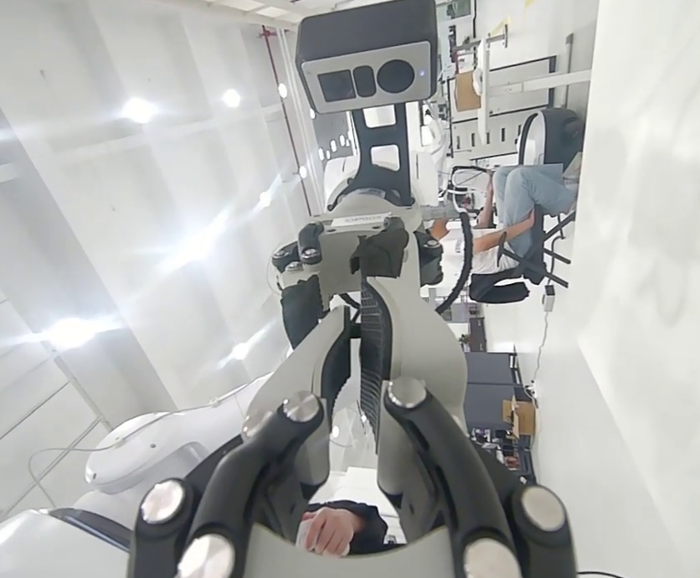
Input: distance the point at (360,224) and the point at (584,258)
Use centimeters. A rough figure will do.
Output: 29cm.
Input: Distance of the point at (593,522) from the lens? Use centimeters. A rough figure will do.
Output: 231cm.
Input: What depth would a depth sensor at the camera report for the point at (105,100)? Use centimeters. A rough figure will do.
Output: 414cm.
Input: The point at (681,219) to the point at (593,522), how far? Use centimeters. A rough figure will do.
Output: 294cm.
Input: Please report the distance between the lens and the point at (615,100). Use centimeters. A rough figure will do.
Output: 30cm.
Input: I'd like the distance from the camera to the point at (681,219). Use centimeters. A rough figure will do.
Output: 21cm.
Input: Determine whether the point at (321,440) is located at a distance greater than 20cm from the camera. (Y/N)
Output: N.
